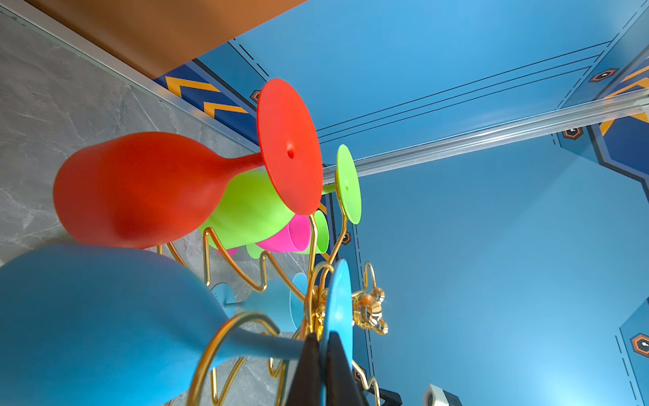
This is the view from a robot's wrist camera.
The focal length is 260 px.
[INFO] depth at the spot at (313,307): 0.193 meters.
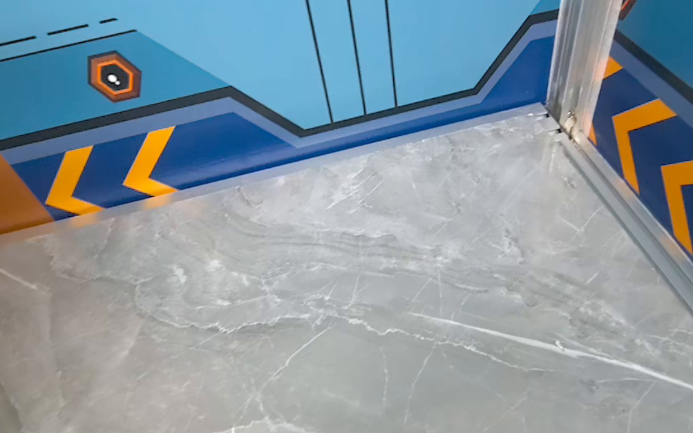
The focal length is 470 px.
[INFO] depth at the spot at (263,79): 0.482 meters.
